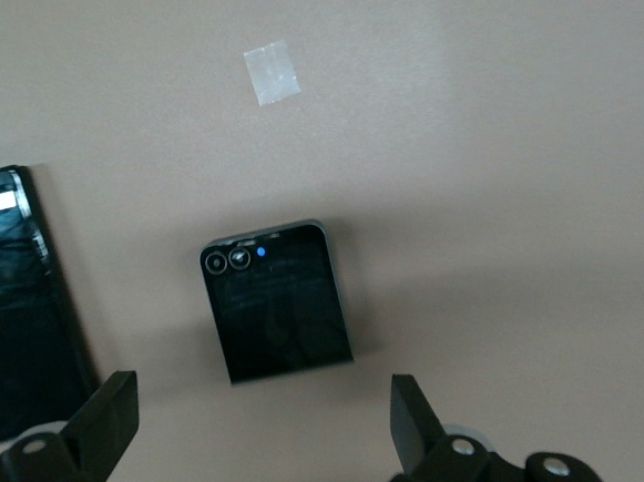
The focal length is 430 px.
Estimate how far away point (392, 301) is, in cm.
24.5
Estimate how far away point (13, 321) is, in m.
0.248
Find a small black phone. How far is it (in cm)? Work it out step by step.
Location: (278, 305)
Endpoints: (259, 230), (291, 373)
Size in pixels = sqrt((291 - 259)^2 + (373 - 230)^2) = 147 px
Real size: about 8.2 cm
Depth = focal length * real size / size in pixels = 430 * 8.2 / 147 = 24.0 cm
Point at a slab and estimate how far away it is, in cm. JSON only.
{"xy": [8, 305], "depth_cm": 24.7}
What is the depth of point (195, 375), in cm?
25.7
